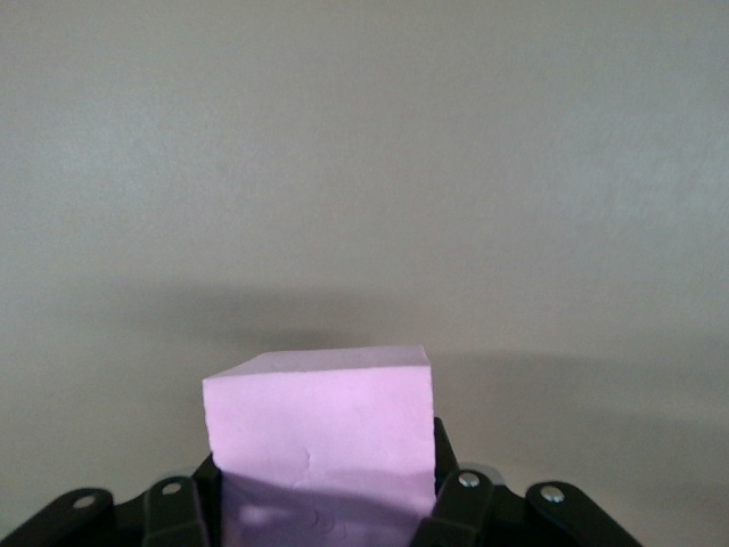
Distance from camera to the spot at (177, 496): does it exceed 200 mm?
No.
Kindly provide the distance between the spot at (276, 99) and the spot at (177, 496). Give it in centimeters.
24.0 cm.
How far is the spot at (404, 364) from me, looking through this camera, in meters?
0.111 m.
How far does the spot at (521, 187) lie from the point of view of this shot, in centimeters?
25.7 cm.
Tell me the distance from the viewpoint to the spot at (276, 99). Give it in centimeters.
28.0 cm.
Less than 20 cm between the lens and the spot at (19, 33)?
No.
